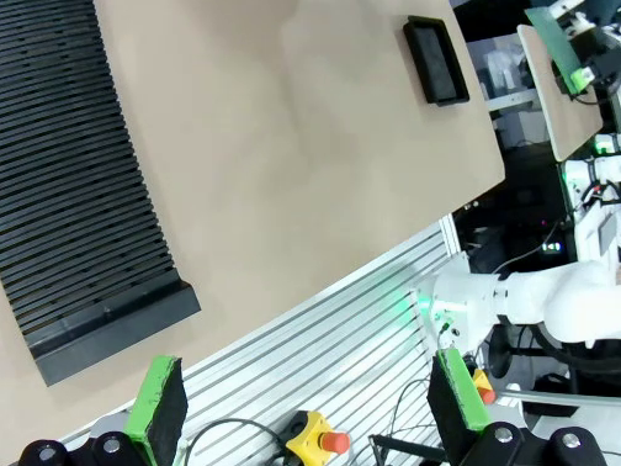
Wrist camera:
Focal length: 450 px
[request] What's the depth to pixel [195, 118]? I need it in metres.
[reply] about 0.519 m
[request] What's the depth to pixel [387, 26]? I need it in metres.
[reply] about 0.782 m
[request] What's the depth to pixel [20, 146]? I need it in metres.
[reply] about 0.369 m
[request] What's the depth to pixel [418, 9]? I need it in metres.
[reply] about 0.860 m
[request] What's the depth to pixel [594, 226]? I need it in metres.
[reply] about 1.932 m
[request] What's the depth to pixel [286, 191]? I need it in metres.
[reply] about 0.598 m
